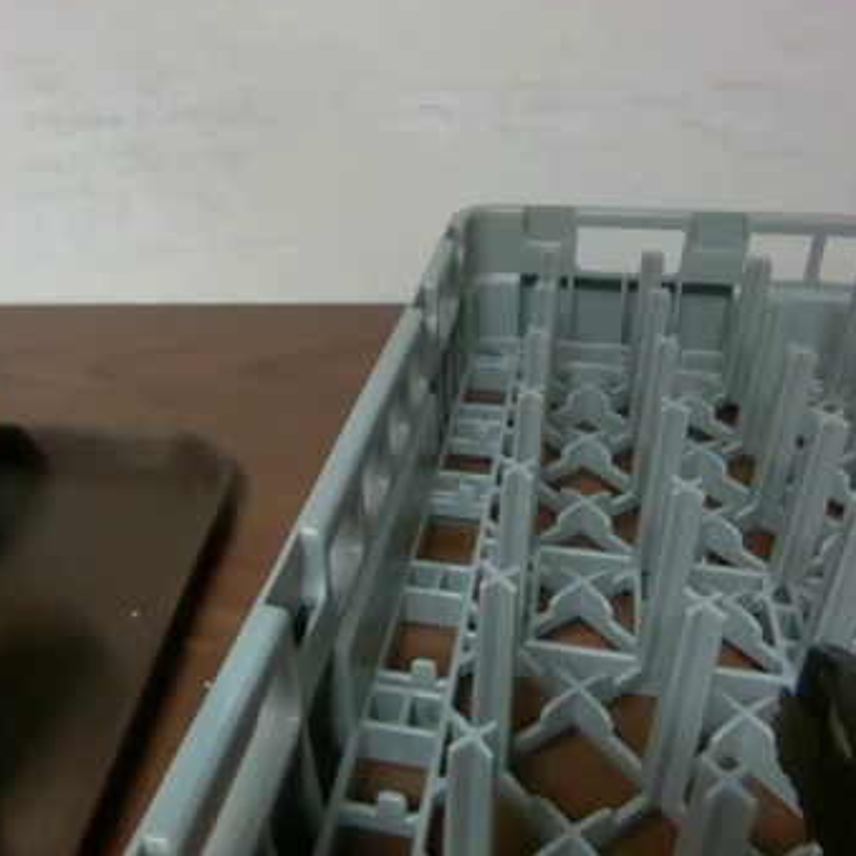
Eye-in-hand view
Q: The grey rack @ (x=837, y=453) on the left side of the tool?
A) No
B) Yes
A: A
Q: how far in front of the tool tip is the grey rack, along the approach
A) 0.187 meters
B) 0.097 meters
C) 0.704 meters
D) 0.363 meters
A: A
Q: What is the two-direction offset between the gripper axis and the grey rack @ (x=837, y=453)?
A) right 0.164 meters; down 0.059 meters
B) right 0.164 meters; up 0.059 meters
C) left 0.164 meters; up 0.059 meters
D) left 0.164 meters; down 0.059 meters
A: A
